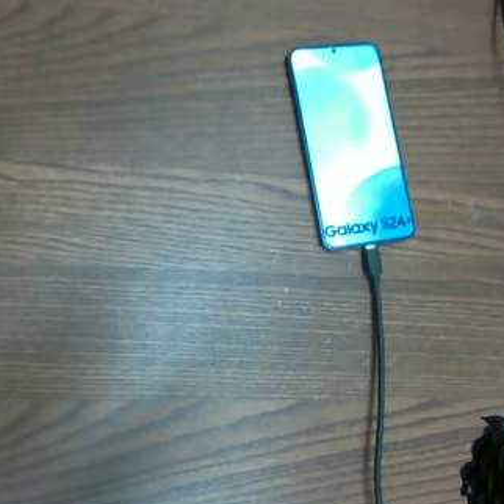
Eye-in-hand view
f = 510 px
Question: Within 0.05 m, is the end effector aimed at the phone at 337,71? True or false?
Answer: False

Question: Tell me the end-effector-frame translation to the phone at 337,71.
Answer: Right by 0.108 m; up by 0.047 m; forward by 0.352 m

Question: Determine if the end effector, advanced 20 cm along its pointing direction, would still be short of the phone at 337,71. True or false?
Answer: True

